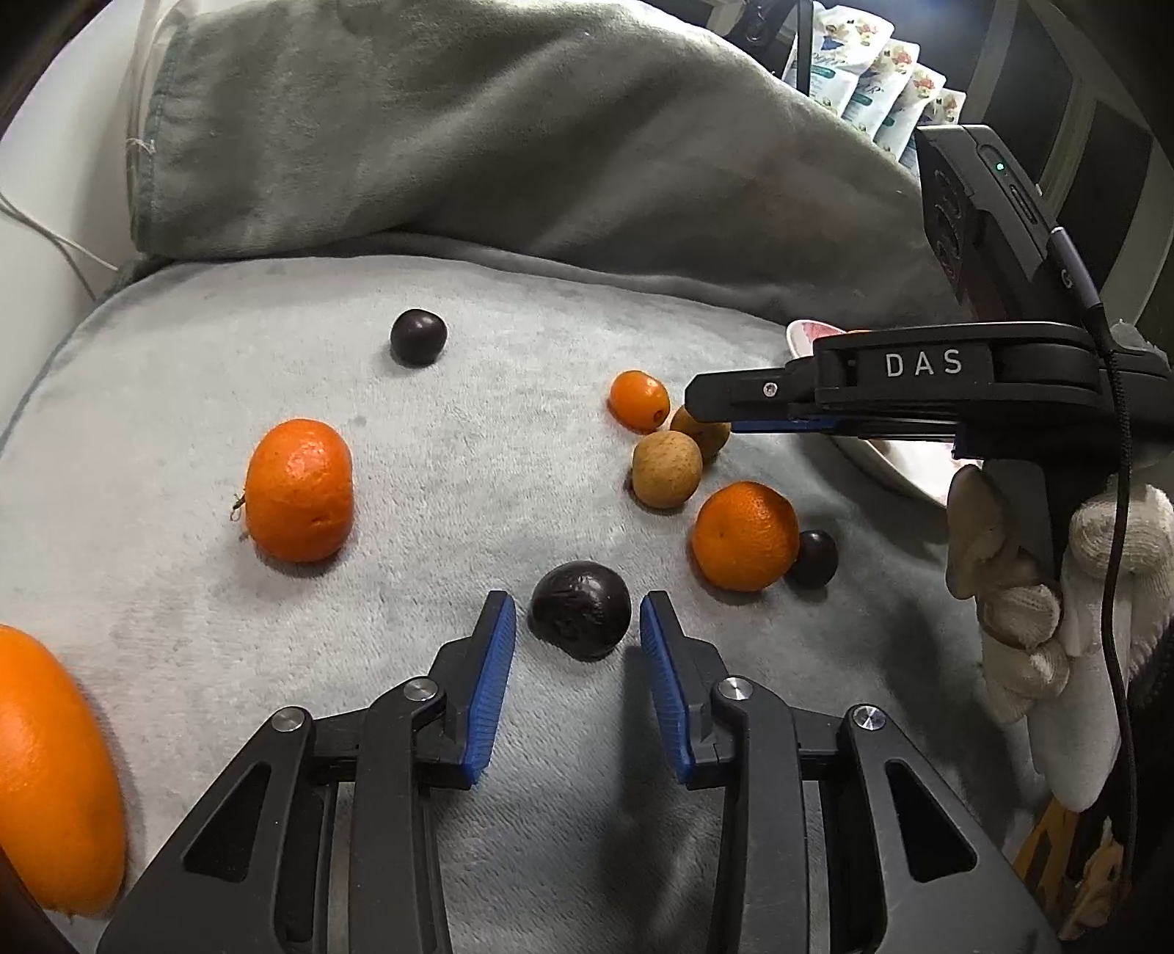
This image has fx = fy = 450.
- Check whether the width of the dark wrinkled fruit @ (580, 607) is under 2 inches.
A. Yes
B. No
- A
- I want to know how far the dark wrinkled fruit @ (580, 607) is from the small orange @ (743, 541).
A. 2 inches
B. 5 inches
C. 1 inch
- A
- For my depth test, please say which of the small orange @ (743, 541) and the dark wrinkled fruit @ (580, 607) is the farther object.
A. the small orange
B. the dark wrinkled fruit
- A
